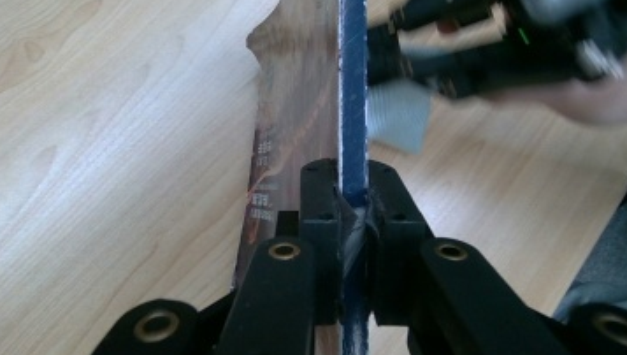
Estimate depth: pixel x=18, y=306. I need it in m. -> ~0.234 metres
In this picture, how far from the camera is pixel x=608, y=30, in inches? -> ~5.2 inches
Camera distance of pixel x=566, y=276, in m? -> ~0.320 metres
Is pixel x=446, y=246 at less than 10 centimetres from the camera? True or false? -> true
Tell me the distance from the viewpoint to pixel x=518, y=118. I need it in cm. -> ~33.1 centimetres
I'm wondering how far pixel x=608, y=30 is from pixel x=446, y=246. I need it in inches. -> ~4.6 inches
